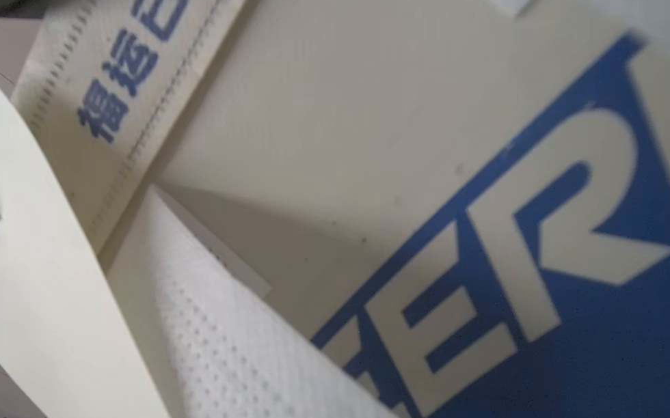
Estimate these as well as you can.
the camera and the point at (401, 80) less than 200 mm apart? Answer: Yes
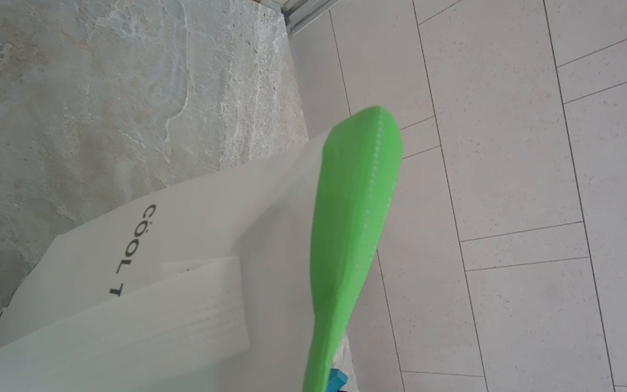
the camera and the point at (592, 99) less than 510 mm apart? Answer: Yes
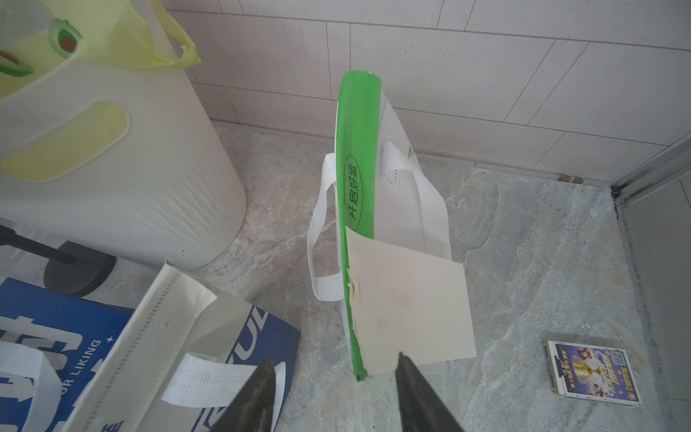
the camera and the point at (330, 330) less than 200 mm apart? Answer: No
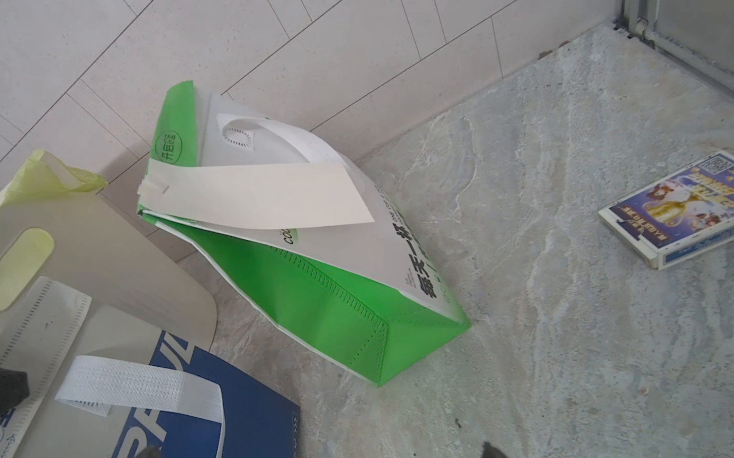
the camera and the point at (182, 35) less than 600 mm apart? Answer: Yes
